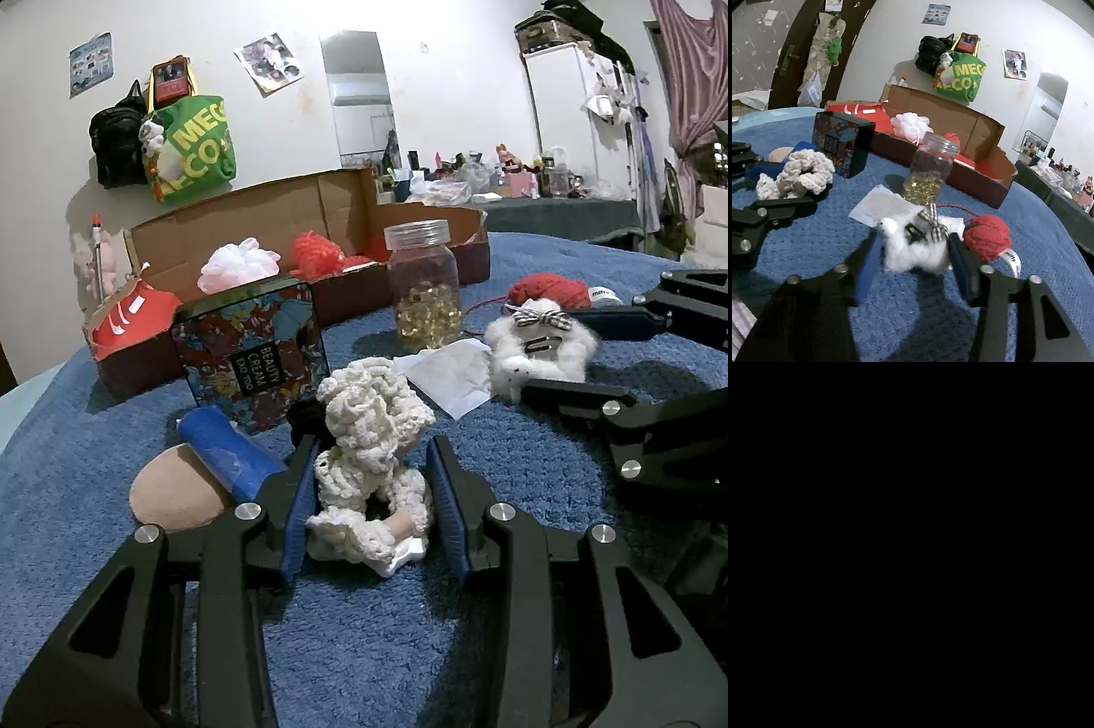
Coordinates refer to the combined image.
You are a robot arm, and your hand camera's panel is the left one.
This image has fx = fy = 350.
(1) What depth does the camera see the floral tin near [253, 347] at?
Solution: It's about 0.150 m away.
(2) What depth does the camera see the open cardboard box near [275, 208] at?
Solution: It's about 0.441 m away.
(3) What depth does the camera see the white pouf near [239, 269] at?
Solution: It's about 0.342 m away.
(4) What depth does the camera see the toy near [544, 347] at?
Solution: It's about 0.156 m away.
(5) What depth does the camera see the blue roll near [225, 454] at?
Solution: It's about 0.116 m away.
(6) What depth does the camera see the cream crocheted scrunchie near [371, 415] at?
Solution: It's about 0.100 m away.
